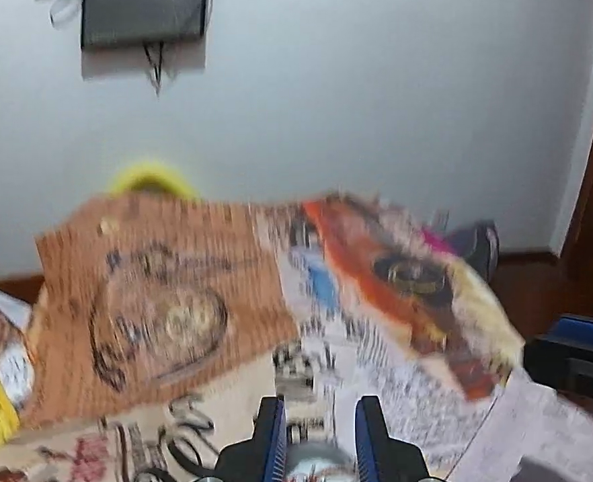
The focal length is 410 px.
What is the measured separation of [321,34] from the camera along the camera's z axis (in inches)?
51.72

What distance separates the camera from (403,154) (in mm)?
1595

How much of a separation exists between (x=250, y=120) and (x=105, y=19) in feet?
2.014

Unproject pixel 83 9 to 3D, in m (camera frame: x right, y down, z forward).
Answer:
(-0.649, -0.733, 1.001)

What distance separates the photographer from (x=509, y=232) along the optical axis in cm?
194.5

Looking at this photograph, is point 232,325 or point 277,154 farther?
point 277,154

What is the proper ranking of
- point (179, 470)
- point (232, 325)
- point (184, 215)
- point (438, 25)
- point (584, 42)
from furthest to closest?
point (584, 42)
point (438, 25)
point (184, 215)
point (232, 325)
point (179, 470)

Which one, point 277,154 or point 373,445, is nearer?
point 373,445

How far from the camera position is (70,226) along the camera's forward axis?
24.38 inches

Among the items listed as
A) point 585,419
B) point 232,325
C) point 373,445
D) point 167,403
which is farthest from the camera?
point 232,325

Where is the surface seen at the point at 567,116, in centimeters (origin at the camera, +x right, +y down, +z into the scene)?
(133.6, -68.8, 170.4)

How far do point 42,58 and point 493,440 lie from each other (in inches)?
59.33

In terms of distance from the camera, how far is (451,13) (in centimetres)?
136.8

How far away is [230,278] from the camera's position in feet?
2.061

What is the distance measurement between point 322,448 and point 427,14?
5.098 feet

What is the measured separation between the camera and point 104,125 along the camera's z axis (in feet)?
4.084

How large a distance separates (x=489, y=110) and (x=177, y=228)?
4.810 feet

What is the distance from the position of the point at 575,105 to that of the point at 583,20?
1.561 ft

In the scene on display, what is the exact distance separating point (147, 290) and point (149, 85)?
921 mm

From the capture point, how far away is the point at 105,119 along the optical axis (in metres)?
1.238

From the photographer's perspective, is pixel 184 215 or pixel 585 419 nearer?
pixel 585 419

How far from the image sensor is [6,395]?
477mm

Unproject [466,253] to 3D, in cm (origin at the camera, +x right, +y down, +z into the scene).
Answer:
(67.0, 3.7, 154.6)
